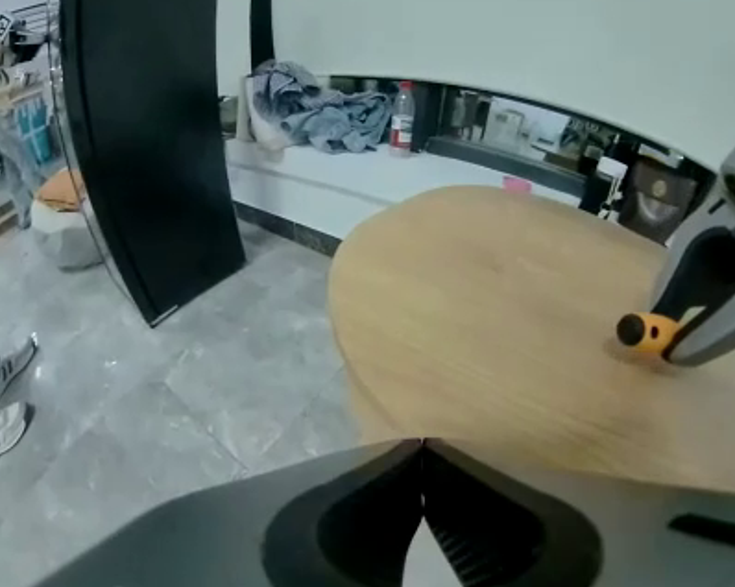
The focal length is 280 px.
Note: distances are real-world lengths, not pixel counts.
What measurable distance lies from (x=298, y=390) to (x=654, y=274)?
70.5 centimetres

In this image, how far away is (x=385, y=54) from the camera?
761 millimetres

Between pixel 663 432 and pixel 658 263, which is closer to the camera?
pixel 663 432

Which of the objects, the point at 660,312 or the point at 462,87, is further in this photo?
the point at 462,87

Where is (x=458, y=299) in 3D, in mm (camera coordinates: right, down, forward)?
(68, 5, 201)

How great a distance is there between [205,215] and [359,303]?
83.7 centimetres

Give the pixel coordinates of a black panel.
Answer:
[146,104]

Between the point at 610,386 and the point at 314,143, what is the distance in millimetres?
971

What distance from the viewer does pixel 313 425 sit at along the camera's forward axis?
570 millimetres

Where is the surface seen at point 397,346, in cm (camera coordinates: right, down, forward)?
(1.8, 3.2, 16.8)

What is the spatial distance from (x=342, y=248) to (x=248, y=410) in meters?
0.517

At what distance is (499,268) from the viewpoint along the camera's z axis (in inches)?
9.30

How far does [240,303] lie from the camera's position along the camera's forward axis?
865 mm

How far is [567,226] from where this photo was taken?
0.331 metres

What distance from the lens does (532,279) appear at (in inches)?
8.84

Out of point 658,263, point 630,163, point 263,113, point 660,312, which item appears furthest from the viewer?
point 263,113

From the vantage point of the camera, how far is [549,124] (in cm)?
75.8

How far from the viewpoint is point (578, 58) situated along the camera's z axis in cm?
42.6
